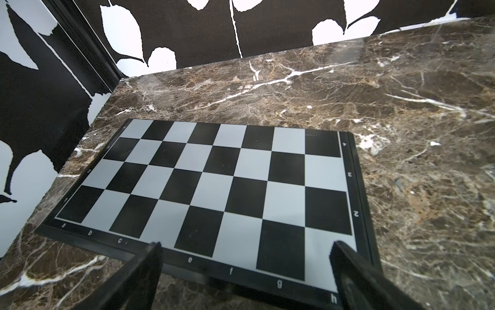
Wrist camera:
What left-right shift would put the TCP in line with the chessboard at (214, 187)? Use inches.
Left by 1.0 inches
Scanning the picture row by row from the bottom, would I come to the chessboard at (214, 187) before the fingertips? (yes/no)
No
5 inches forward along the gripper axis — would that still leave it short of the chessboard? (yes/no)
No
